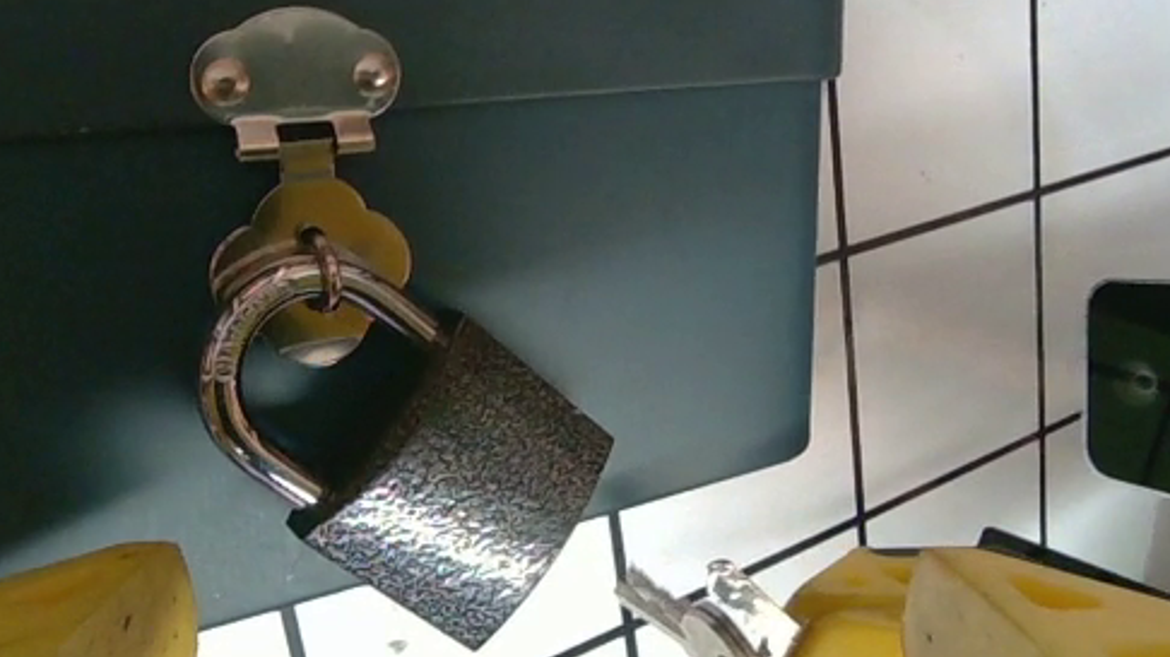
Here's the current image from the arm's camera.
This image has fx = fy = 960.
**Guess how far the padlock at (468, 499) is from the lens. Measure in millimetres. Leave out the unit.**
110

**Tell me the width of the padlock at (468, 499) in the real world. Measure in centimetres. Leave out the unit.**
3.1

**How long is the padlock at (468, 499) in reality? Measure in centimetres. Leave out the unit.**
4.8

